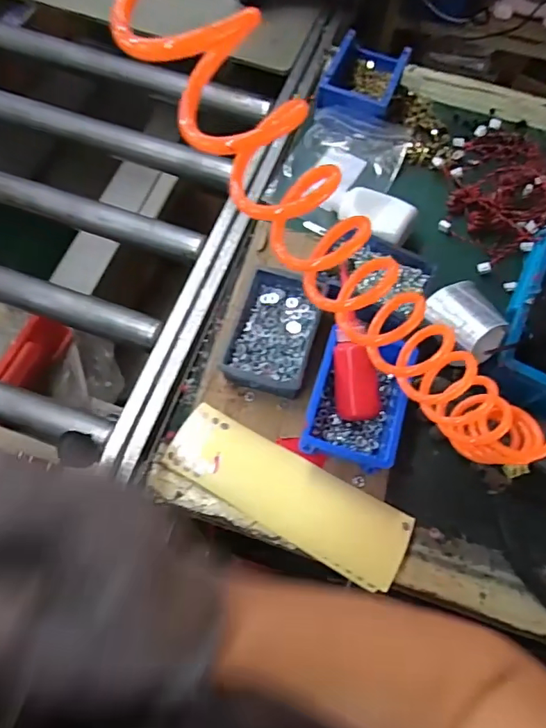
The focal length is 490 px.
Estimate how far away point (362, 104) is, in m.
0.699
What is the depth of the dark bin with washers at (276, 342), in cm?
57.7
